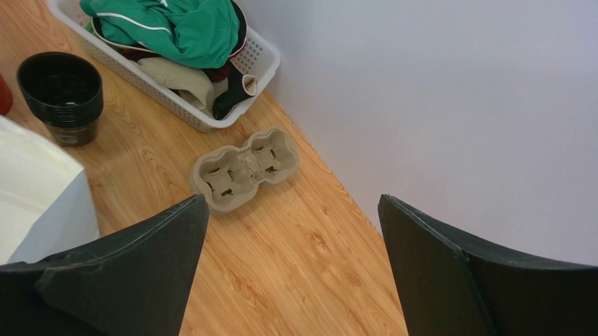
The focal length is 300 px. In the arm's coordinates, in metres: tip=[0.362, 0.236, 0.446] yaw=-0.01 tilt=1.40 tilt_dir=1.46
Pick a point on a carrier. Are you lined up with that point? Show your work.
Carrier: pixel (246, 168)
Going straight down, the gripper lands at: (167, 289)
Offset right in the picture ≈ 0.088 m
Offset up in the picture ≈ 0.203 m
Picture right, in the arm's axes = (cos(yaw), sin(yaw)) = (cos(-0.01), sin(-0.01)) = (1.000, -0.010)
Picture up, in the arm's axes = (-sin(yaw), cos(yaw)) = (0.010, 1.000)
Move = offset right × picture right + offset up × picture up = 0.088 × (1.000, -0.010) + 0.203 × (0.010, 1.000) = (0.090, 0.202) m
Target = tip + move = (0.362, 0.236) + (0.090, 0.202) = (0.452, 0.438) m
Length of the move = √(0.090² + 0.202²) = 0.221 m
Lined up (within 0.02 m)? 0.221 ≥ 0.02, so no
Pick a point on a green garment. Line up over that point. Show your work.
Green garment: pixel (175, 28)
Going straight down, the gripper lands at: (167, 289)
Offset right in the picture ≈ -0.083 m (measured in the arm's xy plane; from this camera angle, the point appears right of the landing spot)
Offset up in the picture ≈ 0.362 m
Picture right, in the arm's axes = (cos(yaw), sin(yaw)) = (cos(-0.01), sin(-0.01)) = (1.000, -0.010)
Picture up, in the arm's axes = (-sin(yaw), cos(yaw)) = (0.010, 1.000)
Move = offset right × picture right + offset up × picture up = -0.083 × (1.000, -0.010) + 0.362 × (0.010, 1.000) = (-0.079, 0.363) m
Target = tip + move = (0.362, 0.236) + (-0.079, 0.363) = (0.283, 0.599) m
Length of the move = √((-0.079)² + 0.363²) = 0.371 m
Already lined up (within 0.02 m)? 0.371 ≥ 0.02, so no
